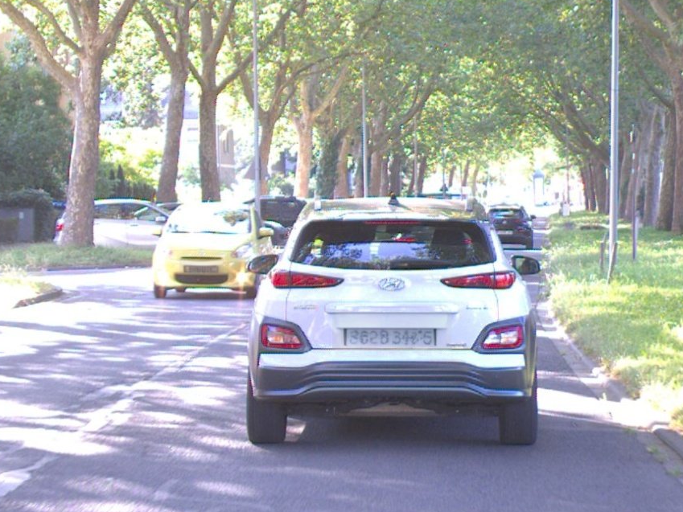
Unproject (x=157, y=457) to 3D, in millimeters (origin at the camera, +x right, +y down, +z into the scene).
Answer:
(-1097, 1196, 16458)

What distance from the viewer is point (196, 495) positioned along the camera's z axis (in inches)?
563

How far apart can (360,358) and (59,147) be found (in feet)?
202

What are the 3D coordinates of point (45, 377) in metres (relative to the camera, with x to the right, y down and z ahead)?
(-2.53, 1.03, 23.69)

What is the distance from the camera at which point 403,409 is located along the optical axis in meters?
16.6

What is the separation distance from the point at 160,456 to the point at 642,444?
10.5 ft

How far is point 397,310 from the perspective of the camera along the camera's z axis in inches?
635

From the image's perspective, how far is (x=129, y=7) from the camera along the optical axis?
70173 mm

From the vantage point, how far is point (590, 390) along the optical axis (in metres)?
22.1

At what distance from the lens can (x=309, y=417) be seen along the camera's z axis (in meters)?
16.6

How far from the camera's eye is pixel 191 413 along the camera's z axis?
1973 centimetres

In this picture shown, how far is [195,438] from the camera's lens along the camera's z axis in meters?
17.8

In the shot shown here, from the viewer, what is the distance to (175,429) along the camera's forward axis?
60.3 feet

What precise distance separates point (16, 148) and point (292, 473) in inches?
2442

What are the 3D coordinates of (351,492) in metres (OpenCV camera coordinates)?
(0.06, 1.23, 14.49)

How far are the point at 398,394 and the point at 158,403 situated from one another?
4826mm

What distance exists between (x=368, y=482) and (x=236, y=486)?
29.1 inches
